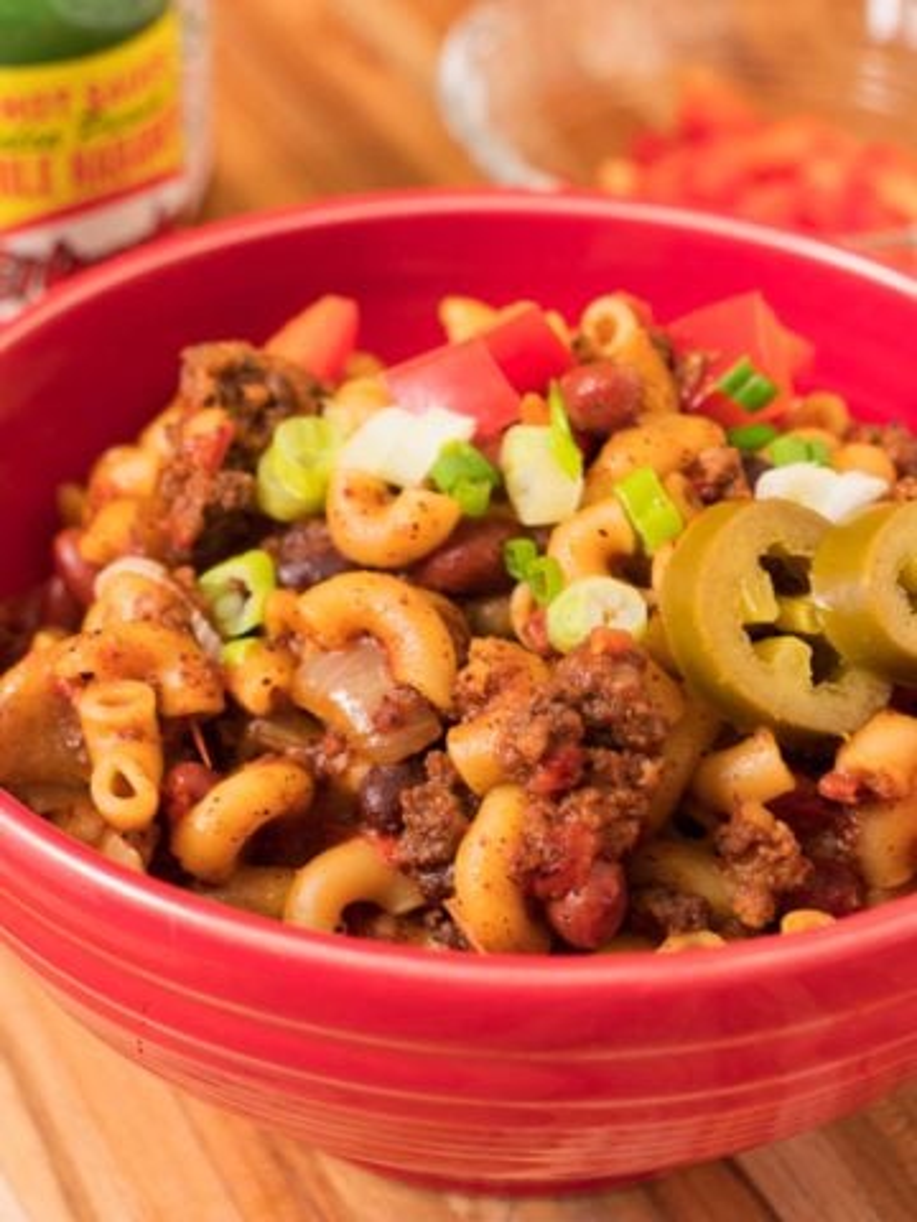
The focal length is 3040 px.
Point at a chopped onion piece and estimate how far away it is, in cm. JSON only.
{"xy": [362, 701], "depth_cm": 44.3}
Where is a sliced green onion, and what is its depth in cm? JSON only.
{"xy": [296, 467], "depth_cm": 47.4}
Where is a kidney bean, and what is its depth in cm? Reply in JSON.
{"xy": [469, 558], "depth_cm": 45.8}
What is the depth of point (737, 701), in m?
0.426
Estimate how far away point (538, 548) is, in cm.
46.2
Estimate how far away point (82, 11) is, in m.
0.564
